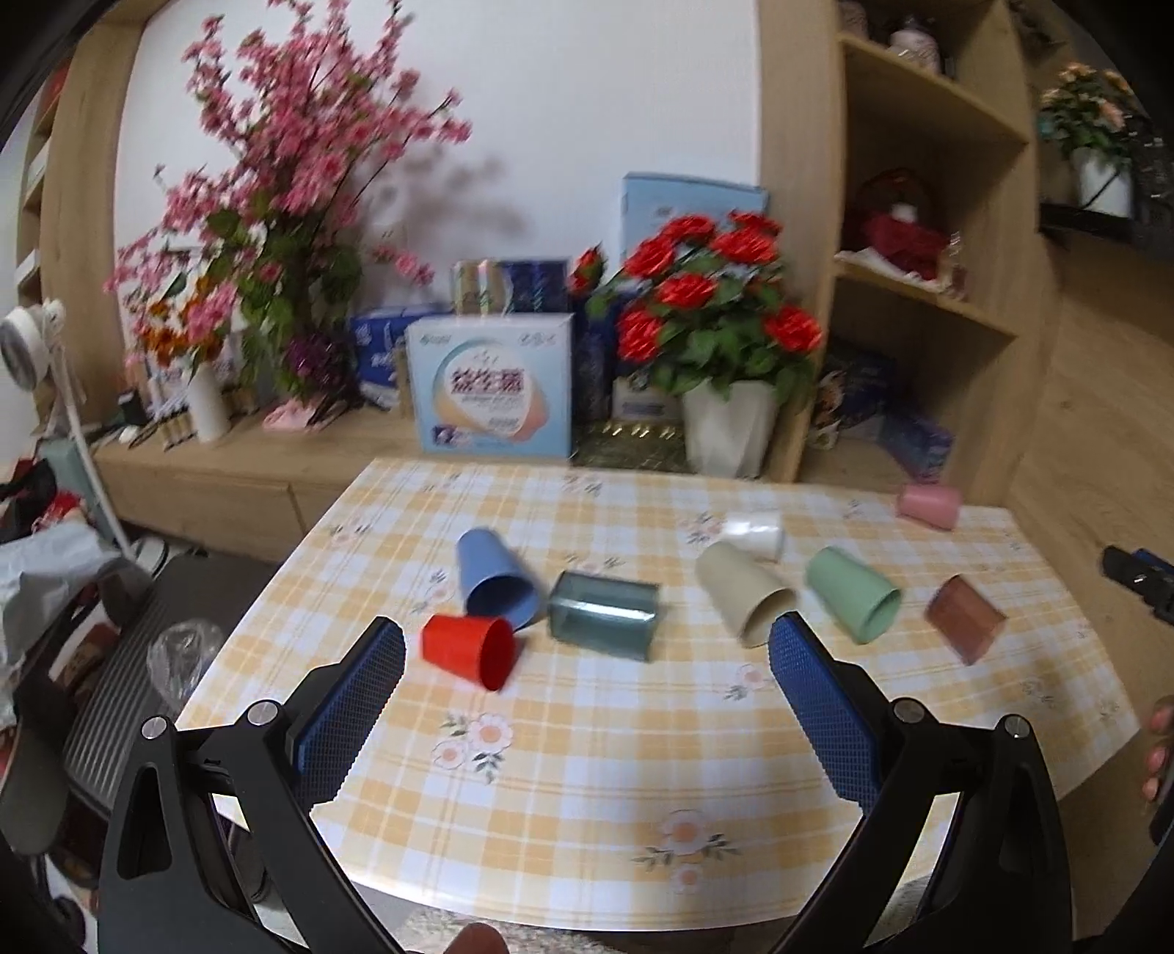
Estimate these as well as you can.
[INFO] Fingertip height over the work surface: 24.2 cm.
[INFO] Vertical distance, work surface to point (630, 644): 3.0 cm.
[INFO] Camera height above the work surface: 34.0 cm.
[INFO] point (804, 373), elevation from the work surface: 19.3 cm.
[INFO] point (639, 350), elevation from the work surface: 19.4 cm.
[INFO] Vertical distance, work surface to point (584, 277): 28.2 cm.
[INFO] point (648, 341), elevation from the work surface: 20.8 cm.
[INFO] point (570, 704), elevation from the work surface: 0.0 cm.
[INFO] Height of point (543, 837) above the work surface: 0.0 cm.
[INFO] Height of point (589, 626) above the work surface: 4.1 cm.
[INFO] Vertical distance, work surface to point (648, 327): 22.6 cm.
